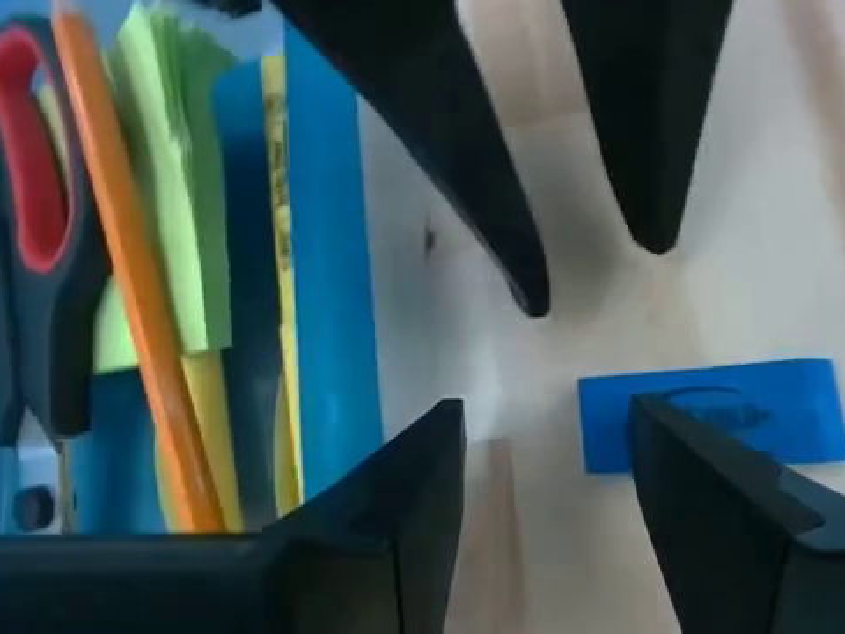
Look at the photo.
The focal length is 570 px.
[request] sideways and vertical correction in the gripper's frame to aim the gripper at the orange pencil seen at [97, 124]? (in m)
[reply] Left by 0.097 metres; up by 0.054 metres.
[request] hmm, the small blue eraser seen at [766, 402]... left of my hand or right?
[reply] Right.
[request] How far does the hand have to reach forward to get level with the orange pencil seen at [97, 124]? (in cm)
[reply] Approximately 3.4 centimetres.
